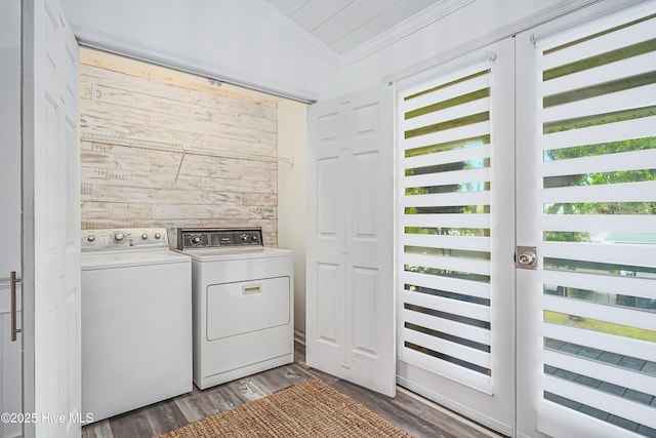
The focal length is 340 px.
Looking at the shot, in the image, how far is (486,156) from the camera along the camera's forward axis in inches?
76.3

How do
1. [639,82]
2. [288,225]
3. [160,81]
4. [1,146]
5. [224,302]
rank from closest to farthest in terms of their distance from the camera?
[639,82]
[1,146]
[224,302]
[160,81]
[288,225]

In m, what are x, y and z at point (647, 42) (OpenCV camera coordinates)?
(1.34, -0.74, 1.42)

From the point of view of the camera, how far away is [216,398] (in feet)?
7.52

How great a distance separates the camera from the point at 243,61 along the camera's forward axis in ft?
7.66

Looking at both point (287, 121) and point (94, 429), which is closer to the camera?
point (94, 429)

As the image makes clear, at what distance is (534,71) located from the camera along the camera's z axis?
1.73 m

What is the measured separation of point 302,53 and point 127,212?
192cm

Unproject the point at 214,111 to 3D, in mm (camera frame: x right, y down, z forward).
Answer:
(-1103, -1048, 3289)

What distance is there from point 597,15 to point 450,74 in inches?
29.3

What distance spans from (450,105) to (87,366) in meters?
2.67

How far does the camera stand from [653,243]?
1.39 metres

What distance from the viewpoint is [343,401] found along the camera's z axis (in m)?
2.22

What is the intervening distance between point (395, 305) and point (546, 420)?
0.97 meters

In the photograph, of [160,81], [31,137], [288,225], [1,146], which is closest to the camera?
[31,137]

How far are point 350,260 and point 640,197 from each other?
64.0 inches

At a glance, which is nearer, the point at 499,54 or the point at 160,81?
the point at 499,54

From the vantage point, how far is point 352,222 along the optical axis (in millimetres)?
2490

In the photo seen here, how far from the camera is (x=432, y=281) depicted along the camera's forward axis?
85.7 inches

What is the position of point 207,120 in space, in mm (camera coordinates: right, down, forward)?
(-1155, -944, 3240)

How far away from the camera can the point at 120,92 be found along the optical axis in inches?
109

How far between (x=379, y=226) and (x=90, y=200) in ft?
7.34

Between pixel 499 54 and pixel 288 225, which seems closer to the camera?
pixel 499 54
